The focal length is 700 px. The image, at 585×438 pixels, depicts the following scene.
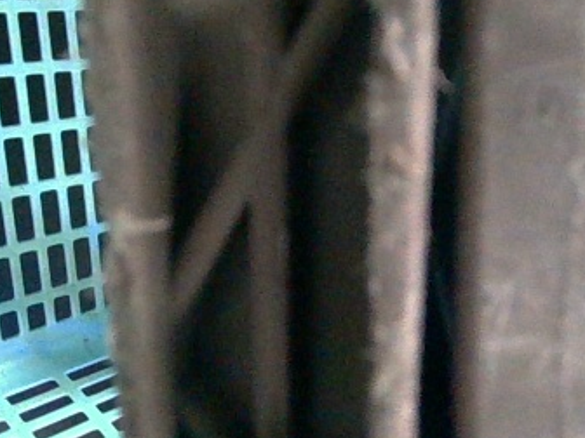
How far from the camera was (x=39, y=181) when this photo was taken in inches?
12.19

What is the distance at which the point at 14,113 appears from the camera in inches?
11.66

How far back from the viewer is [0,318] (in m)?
0.31

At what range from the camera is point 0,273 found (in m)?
0.31

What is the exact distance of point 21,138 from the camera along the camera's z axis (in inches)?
11.82
